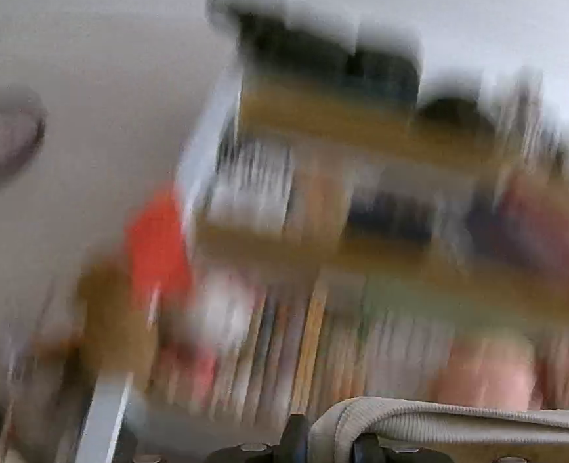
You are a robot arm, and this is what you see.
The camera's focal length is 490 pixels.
estimated 3D distance, the point at (536, 181) to the point at (69, 94)	103.5 cm
estimated depth of the point at (469, 250)	76.3 cm
the point at (69, 94) depth from viewpoint	108.5 cm
extra camera distance the point at (536, 181) compared to the point at (289, 408)	12.4 cm
